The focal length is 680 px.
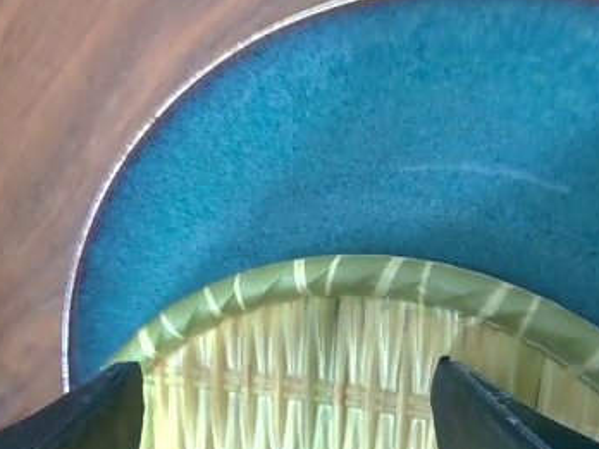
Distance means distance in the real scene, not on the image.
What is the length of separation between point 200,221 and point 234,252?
0.43 inches

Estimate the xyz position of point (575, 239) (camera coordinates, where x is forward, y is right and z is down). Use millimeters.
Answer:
(132, 53, 3)

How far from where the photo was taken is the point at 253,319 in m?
0.160

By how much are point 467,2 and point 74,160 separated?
13.6 cm

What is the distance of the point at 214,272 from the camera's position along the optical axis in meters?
0.162

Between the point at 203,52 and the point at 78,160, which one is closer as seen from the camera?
the point at 203,52

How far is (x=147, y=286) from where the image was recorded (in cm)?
16.9

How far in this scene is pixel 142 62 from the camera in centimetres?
19.4

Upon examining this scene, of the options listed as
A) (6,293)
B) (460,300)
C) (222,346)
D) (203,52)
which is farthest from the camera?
(6,293)

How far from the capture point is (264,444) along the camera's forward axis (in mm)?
164

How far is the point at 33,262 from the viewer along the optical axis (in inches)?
9.04

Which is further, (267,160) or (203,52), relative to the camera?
(203,52)

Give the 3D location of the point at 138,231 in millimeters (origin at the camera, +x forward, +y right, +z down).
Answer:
(166, -39, 2)

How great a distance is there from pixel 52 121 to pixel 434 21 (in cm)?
13.4

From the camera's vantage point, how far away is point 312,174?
147 millimetres

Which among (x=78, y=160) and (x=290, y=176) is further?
(x=78, y=160)

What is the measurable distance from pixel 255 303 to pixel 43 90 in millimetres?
105

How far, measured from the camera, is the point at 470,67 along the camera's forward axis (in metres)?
0.125

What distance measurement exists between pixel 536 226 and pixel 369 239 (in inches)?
1.38

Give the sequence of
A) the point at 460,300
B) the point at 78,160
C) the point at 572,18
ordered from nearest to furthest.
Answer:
the point at 572,18, the point at 460,300, the point at 78,160

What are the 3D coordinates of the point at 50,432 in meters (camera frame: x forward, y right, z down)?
(0.097, -0.037, 0.031)

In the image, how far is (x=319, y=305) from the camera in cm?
15.5
